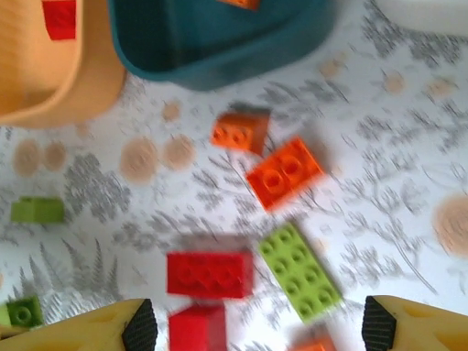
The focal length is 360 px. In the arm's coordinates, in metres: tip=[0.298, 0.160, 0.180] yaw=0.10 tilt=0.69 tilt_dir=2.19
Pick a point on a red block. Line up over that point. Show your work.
Red block: at (196, 274)
Where the gripper would land: (350, 260)
Offset right in the image ≈ -0.108 m
Offset up in the image ≈ -0.009 m
Image right, in the arm's axes = (cos(yaw), sin(yaw)) = (cos(0.10), sin(0.10)) = (0.995, 0.100)
Image up, in the arm's axes = (-sin(yaw), cos(yaw)) = (-0.100, 0.995)
Move = offset right × image right + offset up × image up = -0.108 × (0.995, 0.100) + (-0.009) × (-0.100, 0.995) = (-0.107, -0.020) m
New position = tip + move = (0.298, 0.160) + (-0.107, -0.020) = (0.191, 0.140) m
Length of the move = √((-0.107)² + (-0.020)²) = 0.109 m
Lined up before moving (within 0.02 m)? 0.109 ≥ 0.02, so no
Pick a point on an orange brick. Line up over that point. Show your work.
Orange brick: at (290, 169)
Where the gripper would land: (350, 260)
Offset right in the image ≈ -0.033 m
Offset up in the image ≈ 0.063 m
Image right, in the arm's axes = (cos(yaw), sin(yaw)) = (cos(0.10), sin(0.10)) = (0.995, 0.100)
Image up, in the arm's axes = (-sin(yaw), cos(yaw)) = (-0.100, 0.995)
Move = offset right × image right + offset up × image up = -0.033 × (0.995, 0.100) + 0.063 × (-0.100, 0.995) = (-0.039, 0.059) m
New position = tip + move = (0.298, 0.160) + (-0.039, 0.059) = (0.259, 0.219) m
Length of the move = √((-0.039)² + 0.059²) = 0.071 m
Lined up before moving (within 0.02 m)? 0.071 ≥ 0.02, so no
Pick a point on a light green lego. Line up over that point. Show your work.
Light green lego: at (310, 291)
Where the gripper would land: (350, 260)
Offset right in the image ≈ -0.025 m
Offset up in the image ≈ -0.021 m
Image right, in the arm's axes = (cos(yaw), sin(yaw)) = (cos(0.10), sin(0.10)) = (0.995, 0.100)
Image up, in the arm's axes = (-sin(yaw), cos(yaw)) = (-0.100, 0.995)
Move = offset right × image right + offset up × image up = -0.025 × (0.995, 0.100) + (-0.021) × (-0.100, 0.995) = (-0.023, -0.023) m
New position = tip + move = (0.298, 0.160) + (-0.023, -0.023) = (0.275, 0.137) m
Length of the move = √((-0.023)² + (-0.023)²) = 0.033 m
Lined up before moving (within 0.02 m)? 0.033 ≥ 0.02, so no
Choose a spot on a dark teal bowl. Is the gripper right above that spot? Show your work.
Dark teal bowl: at (189, 39)
Where the gripper would land: (350, 260)
Offset right in the image ≈ -0.123 m
Offset up in the image ≈ 0.185 m
Image right, in the arm's axes = (cos(yaw), sin(yaw)) = (cos(0.10), sin(0.10)) = (0.995, 0.100)
Image up, in the arm's axes = (-sin(yaw), cos(yaw)) = (-0.100, 0.995)
Move = offset right × image right + offset up × image up = -0.123 × (0.995, 0.100) + 0.185 × (-0.100, 0.995) = (-0.141, 0.172) m
New position = tip + move = (0.298, 0.160) + (-0.141, 0.172) = (0.157, 0.332) m
Length of the move = √((-0.141)² + 0.172²) = 0.222 m
Lined up (within 0.02 m)? 0.222 ≥ 0.02, so no
